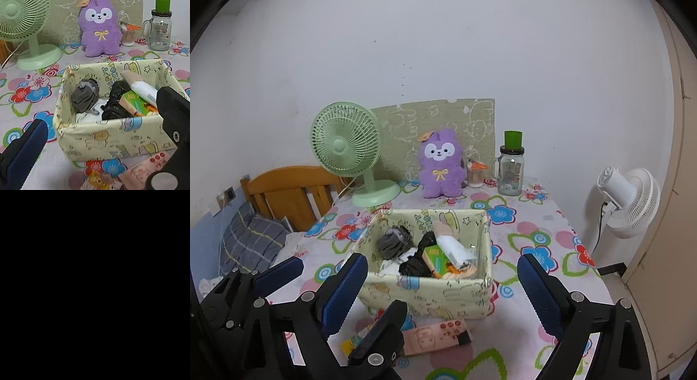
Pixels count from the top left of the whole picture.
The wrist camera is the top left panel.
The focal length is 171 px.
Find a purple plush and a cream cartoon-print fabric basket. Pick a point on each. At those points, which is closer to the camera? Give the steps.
Purple plush: at (99, 28), depth ≈ 54.4 cm
Cream cartoon-print fabric basket: at (116, 139), depth ≈ 21.9 cm
Depths: 21.9 < 54.4
Closer to the camera: cream cartoon-print fabric basket
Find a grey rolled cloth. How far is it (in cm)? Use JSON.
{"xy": [85, 94], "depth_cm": 29.3}
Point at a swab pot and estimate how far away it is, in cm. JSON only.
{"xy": [128, 36], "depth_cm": 61.9}
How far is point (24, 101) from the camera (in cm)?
37.7
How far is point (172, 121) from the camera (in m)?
0.075
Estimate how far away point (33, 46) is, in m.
0.527
